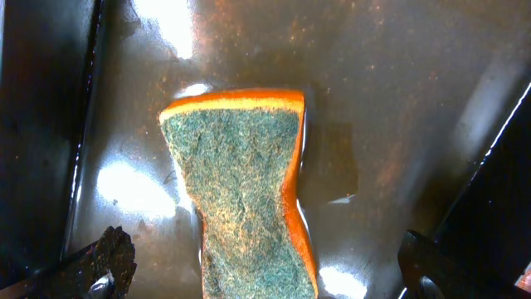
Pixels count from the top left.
Distance from the fingertips to the green-faced orange sponge near (233, 129): 1.7 inches.
